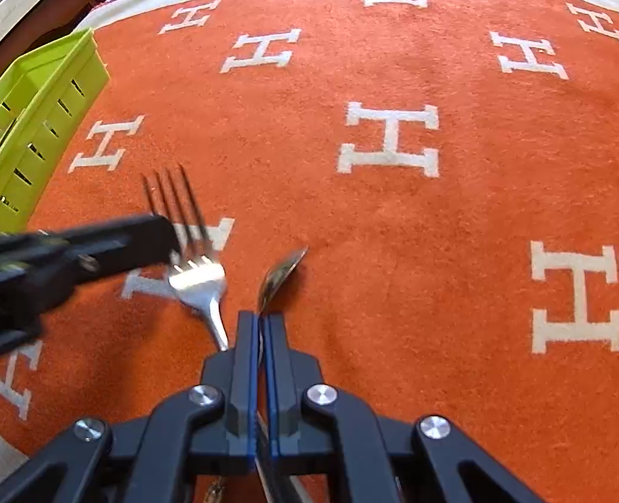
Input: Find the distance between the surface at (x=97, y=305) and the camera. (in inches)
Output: 6.0 in.
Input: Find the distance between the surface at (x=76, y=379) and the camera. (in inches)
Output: 5.4 in.
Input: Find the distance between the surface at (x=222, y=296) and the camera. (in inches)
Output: 5.6 in.
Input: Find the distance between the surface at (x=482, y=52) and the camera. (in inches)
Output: 7.0 in.
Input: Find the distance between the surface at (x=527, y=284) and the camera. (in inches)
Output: 4.9 in.
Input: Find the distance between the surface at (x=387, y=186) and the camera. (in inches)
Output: 6.0 in.
